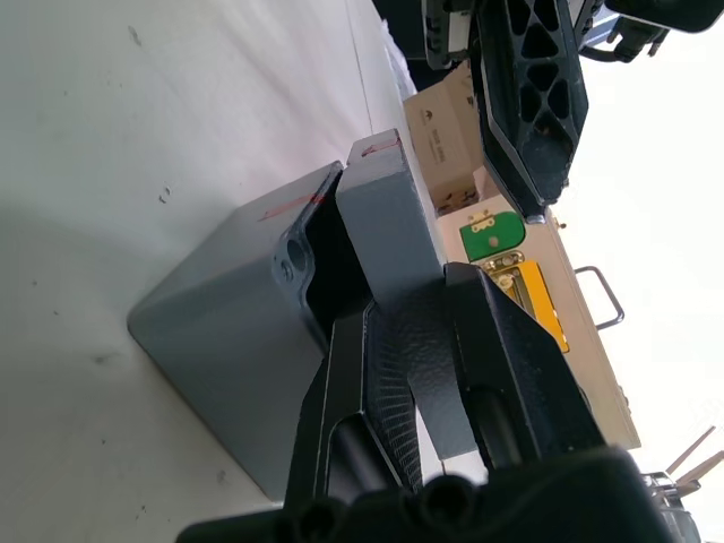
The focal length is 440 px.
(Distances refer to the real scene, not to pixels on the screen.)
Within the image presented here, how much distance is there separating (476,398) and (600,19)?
159 millimetres

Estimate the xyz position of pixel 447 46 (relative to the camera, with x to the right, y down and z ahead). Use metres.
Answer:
(0.033, -0.085, 0.168)

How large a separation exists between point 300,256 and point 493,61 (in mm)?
94

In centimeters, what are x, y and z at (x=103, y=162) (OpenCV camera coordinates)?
(-6.3, -2.6, 10.8)

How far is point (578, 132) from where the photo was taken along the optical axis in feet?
0.419

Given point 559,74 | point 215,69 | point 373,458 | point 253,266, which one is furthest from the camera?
point 215,69

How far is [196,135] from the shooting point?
152 millimetres

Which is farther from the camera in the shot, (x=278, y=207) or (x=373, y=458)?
(x=278, y=207)

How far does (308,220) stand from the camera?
104mm

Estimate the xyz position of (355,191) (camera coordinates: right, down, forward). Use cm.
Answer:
(-0.1, -1.5, 8.9)

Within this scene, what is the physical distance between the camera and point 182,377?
0.102 metres

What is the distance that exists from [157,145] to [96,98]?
20mm

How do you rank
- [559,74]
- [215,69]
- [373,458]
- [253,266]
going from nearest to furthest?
[373,458]
[253,266]
[559,74]
[215,69]

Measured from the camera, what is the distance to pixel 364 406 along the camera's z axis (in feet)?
0.212

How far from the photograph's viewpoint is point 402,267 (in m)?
0.093

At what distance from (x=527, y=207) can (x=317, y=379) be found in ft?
0.293

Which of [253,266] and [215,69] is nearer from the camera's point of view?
[253,266]

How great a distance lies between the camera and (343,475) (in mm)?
61

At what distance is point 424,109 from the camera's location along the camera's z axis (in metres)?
0.669

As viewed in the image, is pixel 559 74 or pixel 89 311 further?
pixel 559 74

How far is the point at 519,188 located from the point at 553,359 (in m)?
0.078

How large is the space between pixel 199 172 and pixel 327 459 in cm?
11.6

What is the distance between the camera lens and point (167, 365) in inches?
3.97
